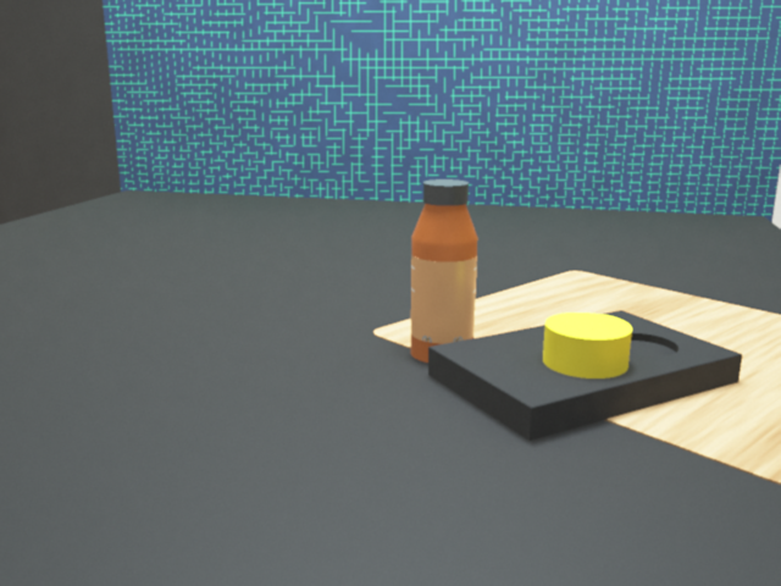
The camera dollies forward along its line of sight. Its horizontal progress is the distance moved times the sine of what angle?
about 74°
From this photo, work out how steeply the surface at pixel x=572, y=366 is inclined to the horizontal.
about 90°
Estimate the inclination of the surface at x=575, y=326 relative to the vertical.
about 90°
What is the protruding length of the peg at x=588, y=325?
about 2.4cm
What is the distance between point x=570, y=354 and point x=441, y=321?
about 9.7cm
